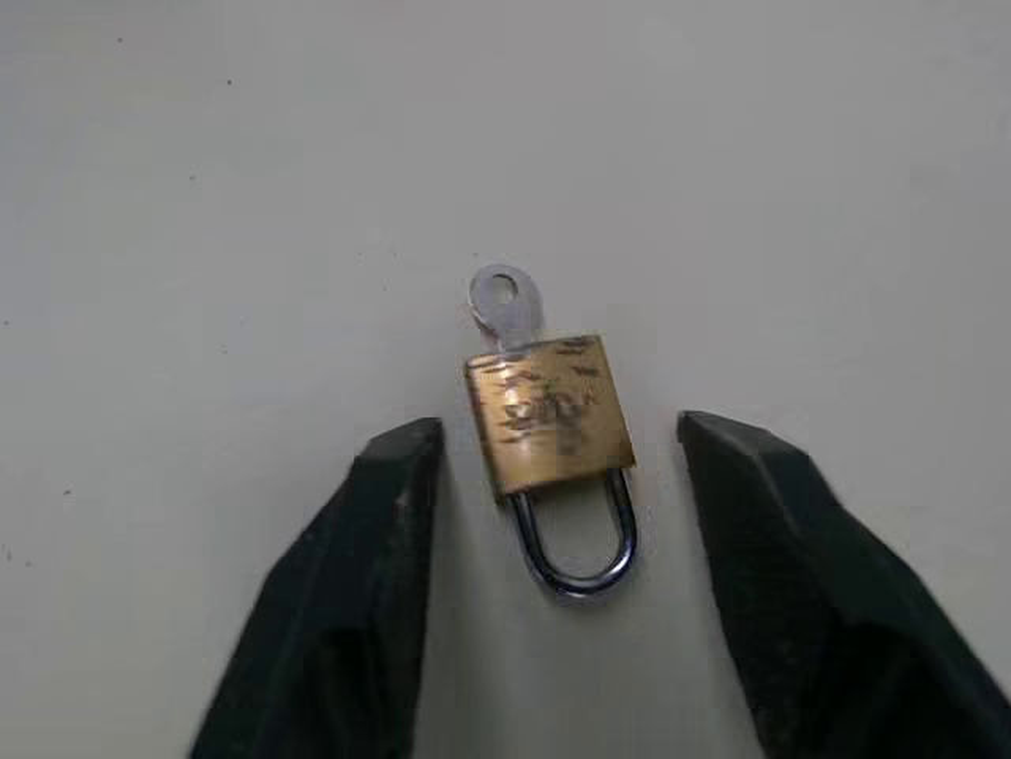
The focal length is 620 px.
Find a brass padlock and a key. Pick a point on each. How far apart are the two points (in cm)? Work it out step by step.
Brass padlock: at (548, 415), depth ≈ 9.9 cm
Key: at (503, 305), depth ≈ 11.6 cm
Difference across the image ≈ 2.0 cm
Depth difference = 11.6 - 9.9 = 1.7 cm
Distance = √(difference across the image² + depth difference²) = √(2.0² + 1.7²) = 2.6 cm
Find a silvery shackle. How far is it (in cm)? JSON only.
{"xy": [580, 543], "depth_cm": 10.5}
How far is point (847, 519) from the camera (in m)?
0.069
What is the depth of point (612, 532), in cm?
10.7
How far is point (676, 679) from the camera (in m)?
0.102
